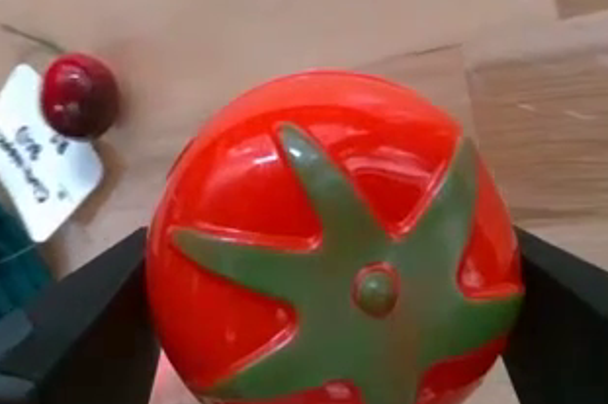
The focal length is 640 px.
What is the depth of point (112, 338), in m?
0.079
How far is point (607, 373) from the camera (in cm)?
7.1
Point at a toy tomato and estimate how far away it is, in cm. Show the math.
Pixel: (335, 270)
Opposite edges: (166, 349), (489, 177)
Size in the image = sqrt((489 - 166)^2 + (349 - 177)^2) = 366 px
Physical size: about 4.8 cm
Distance from the camera = focal length * physical size / size in the image = 640 * 4.8 / 366 = 8.4 cm
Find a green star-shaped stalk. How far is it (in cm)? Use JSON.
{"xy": [391, 321], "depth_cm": 7.8}
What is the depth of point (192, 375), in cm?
8.1
